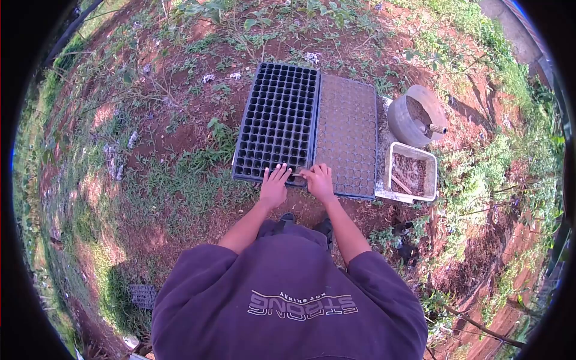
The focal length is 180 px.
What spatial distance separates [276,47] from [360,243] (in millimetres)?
2003

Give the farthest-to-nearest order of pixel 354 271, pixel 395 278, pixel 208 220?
pixel 208 220 → pixel 354 271 → pixel 395 278

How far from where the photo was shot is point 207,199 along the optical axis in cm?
138.9

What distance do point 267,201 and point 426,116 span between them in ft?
2.705

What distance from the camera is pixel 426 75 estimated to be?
1.663 meters

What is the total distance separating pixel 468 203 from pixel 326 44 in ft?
7.683

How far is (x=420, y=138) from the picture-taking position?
2.029ft

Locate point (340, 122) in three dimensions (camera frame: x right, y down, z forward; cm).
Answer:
(18.4, -23.6, 70.0)

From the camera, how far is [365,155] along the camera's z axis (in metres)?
0.695

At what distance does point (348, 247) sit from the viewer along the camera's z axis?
411mm

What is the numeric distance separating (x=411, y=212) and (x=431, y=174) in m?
0.808

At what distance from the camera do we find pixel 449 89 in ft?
5.675

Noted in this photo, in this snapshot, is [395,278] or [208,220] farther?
[208,220]

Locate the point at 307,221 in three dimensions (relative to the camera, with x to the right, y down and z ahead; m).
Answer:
(0.094, 0.306, 1.393)

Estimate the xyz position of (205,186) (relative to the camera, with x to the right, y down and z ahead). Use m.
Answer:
(-0.739, 0.041, 1.392)

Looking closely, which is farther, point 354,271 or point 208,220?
point 208,220

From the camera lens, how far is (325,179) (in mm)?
587

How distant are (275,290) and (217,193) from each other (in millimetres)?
1315

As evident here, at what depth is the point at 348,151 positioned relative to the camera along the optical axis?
69.1 cm

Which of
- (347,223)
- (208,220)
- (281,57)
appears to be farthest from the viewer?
(281,57)

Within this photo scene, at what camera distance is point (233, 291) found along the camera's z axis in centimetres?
20.3

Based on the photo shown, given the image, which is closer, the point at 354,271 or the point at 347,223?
the point at 354,271

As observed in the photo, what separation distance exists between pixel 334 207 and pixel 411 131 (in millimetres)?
447
